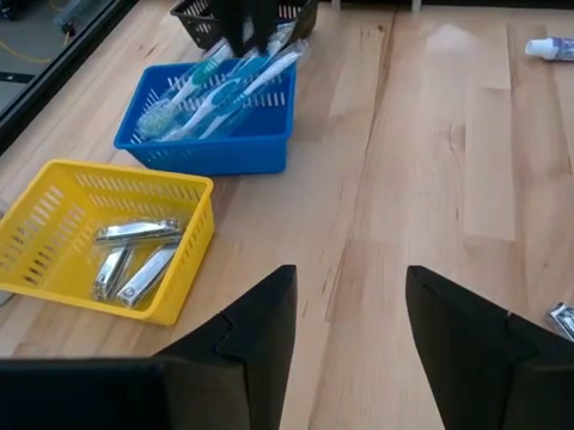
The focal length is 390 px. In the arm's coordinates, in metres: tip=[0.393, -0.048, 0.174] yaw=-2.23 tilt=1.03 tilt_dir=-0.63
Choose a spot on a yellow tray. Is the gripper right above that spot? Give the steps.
Yellow tray: pixel (37, 257)
Spot straight below the gripper: (351, 420)
Offset right in the image ~ -0.249 m
Offset up in the image ~ 0.119 m
Image right, in the arm's axes = (cos(yaw), sin(yaw)) = (cos(-2.23), sin(-2.23)) = (-0.612, -0.790)
Image up, in the arm's axes = (-sin(yaw), cos(yaw)) = (0.790, -0.612)
Move = offset right * image right + offset up * image up = -0.249 * (-0.612, -0.790) + 0.119 * (0.790, -0.612) = (0.246, 0.124) m
Goal = tip + move = (0.393, -0.048) + (0.246, 0.124) = (0.639, 0.076) m
Distance to move = sqrt(0.246**2 + 0.124**2) = 0.275 m
Lined up (within 0.02 m)? 0.275 >= 0.02, so no
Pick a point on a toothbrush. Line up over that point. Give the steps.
Toothbrush: pixel (154, 123)
Spot straight below the gripper: (351, 420)
Offset right in the image ~ -0.162 m
Offset up in the image ~ 0.226 m
Image right, in the arm's axes = (cos(yaw), sin(yaw)) = (cos(-2.23), sin(-2.23)) = (-0.612, -0.790)
Image up, in the arm's axes = (-sin(yaw), cos(yaw)) = (0.790, -0.612)
Move = offset right * image right + offset up * image up = -0.162 * (-0.612, -0.790) + 0.226 * (0.790, -0.612) = (0.278, -0.010) m
Goal = tip + move = (0.393, -0.048) + (0.278, -0.010) = (0.671, -0.058) m
Distance to move = sqrt(0.278**2 + (-0.010)**2) = 0.278 m
Lined up already (within 0.02 m)? 0.278 >= 0.02, so no
